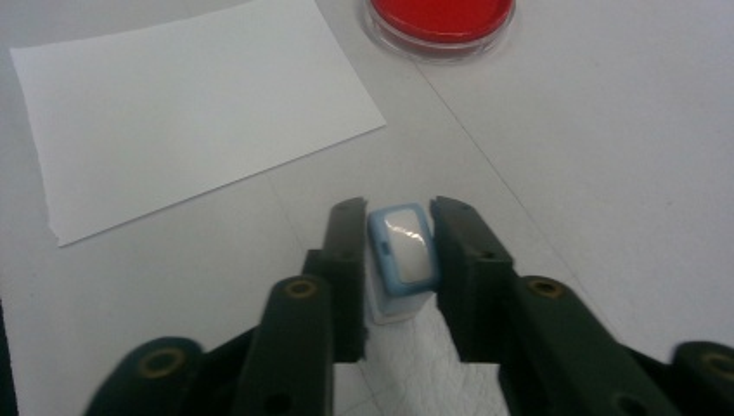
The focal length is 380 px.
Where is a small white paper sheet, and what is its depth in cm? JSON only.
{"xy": [177, 106], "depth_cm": 17.7}
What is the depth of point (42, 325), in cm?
13.5
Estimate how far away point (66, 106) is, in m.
0.175
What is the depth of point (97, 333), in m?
0.135
